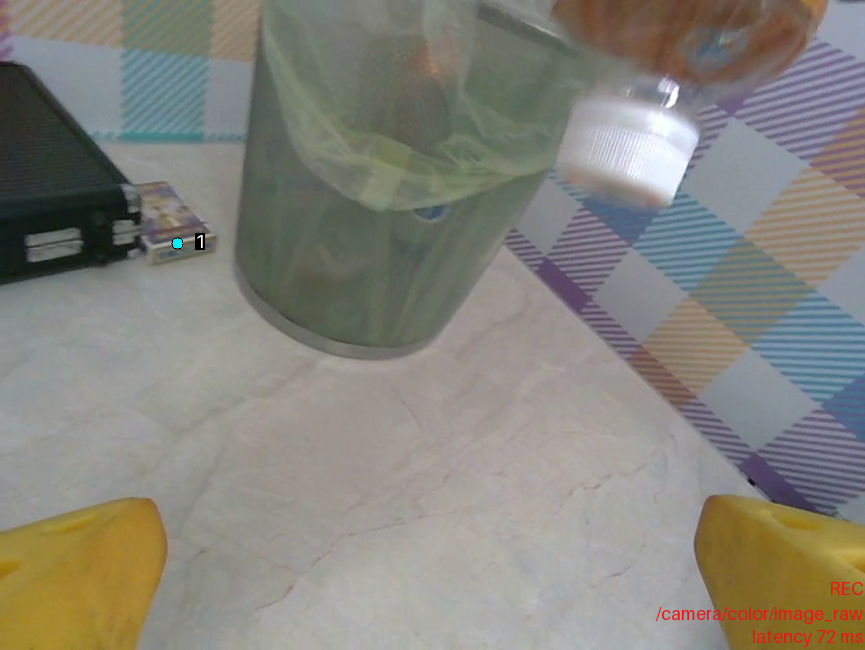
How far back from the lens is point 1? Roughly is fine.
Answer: It's 44 centimetres away.
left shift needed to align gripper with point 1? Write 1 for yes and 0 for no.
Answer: 1
